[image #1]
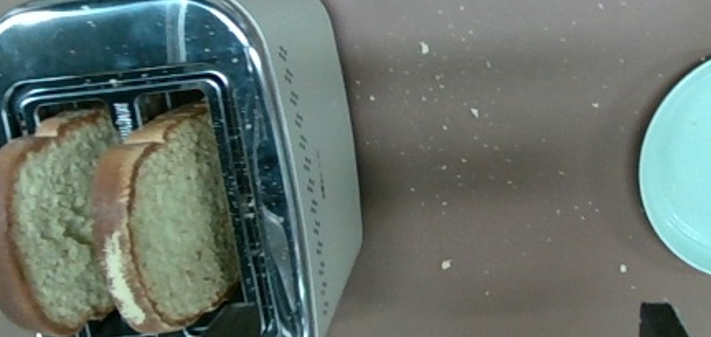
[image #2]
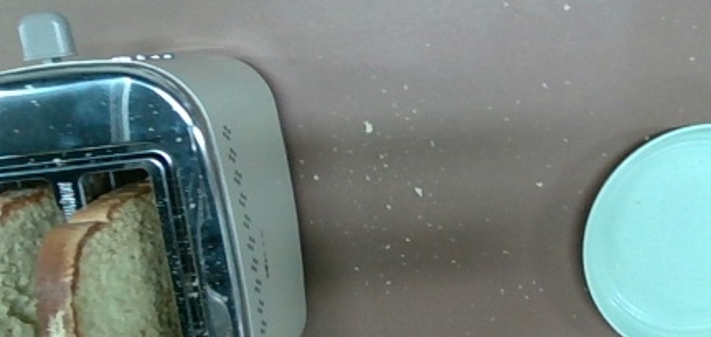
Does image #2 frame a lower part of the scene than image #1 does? no
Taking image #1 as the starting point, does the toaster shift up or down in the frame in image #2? down
